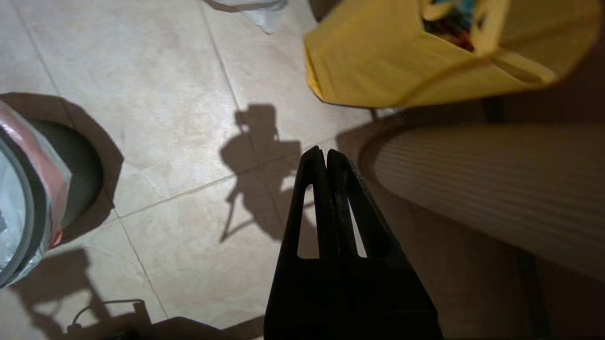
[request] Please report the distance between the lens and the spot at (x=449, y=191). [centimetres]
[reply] About 43.3 centimetres.
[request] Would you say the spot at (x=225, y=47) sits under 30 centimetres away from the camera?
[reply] No.
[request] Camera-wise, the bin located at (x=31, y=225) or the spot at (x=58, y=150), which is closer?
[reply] The bin located at (x=31, y=225).
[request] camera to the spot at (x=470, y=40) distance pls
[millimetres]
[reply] About 372 millimetres.
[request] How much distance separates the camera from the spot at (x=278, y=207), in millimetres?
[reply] About 699 millimetres.
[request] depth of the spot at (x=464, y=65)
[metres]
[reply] About 0.374 metres.
